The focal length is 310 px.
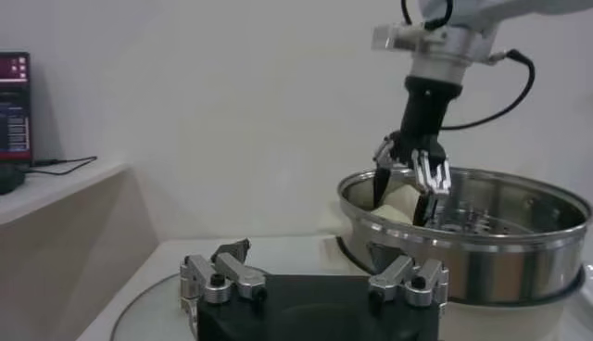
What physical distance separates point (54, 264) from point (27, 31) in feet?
1.899

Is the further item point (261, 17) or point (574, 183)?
point (574, 183)

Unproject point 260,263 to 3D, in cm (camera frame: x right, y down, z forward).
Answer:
(-8.1, 19.9, 66.1)

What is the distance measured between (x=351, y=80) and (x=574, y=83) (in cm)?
50.8

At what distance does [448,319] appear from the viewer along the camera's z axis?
0.316 meters

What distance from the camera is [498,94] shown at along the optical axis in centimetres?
69.4

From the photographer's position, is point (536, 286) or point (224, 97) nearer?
point (536, 286)

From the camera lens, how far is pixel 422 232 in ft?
0.997

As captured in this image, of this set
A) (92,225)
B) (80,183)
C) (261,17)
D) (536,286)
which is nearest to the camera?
(536,286)

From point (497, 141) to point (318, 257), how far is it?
1.658 feet

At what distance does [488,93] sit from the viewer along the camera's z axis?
0.694m

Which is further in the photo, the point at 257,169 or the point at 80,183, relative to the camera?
the point at 257,169

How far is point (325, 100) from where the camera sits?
69.9 cm

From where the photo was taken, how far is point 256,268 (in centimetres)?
63.5

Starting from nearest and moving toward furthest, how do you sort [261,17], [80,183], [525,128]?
[80,183]
[261,17]
[525,128]

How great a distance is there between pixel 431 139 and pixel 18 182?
0.687m

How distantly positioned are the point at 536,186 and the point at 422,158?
0.663 ft

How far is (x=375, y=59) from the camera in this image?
0.677m

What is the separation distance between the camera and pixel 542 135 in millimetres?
718

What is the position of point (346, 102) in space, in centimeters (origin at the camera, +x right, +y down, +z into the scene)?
(11.0, -15.9, 70.1)

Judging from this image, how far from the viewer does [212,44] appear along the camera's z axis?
0.670 metres

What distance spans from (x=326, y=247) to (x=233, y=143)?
38.5 centimetres

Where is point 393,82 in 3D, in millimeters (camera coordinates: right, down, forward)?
(216, -203, 689)
